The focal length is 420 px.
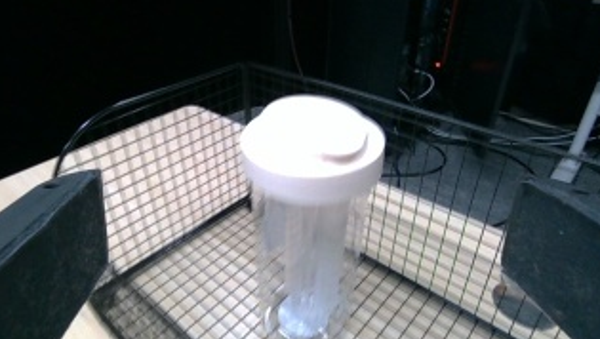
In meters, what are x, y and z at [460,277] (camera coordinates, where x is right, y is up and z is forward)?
(0.143, -0.097, 0.393)

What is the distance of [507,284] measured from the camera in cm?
38.6

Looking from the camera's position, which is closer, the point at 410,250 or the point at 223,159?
the point at 410,250

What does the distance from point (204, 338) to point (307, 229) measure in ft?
0.513

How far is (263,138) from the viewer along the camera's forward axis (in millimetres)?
234

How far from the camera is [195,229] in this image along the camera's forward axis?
17.09 inches

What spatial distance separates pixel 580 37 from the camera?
1.621 meters

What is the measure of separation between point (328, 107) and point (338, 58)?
4.847ft

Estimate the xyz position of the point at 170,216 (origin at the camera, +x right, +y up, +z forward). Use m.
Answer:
(-0.146, -0.052, 0.457)

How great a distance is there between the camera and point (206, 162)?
0.554 m

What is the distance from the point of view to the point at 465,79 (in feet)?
5.771

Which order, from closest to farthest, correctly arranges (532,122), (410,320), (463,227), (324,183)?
(324,183) < (410,320) < (463,227) < (532,122)

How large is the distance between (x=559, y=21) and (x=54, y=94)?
174.1 cm

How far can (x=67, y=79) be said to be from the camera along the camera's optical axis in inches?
44.32

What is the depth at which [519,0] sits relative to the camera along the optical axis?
139.3 cm

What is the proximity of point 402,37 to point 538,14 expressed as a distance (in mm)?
425

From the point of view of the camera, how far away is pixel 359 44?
1.610 metres

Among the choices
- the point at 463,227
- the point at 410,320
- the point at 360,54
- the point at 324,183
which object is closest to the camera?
the point at 324,183

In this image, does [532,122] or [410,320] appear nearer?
[410,320]

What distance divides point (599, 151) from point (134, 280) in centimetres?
208.3

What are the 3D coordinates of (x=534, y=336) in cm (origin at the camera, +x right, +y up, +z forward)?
(17.9, -12.8, 34.1)

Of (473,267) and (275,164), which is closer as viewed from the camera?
(275,164)

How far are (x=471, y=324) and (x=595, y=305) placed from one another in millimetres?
305
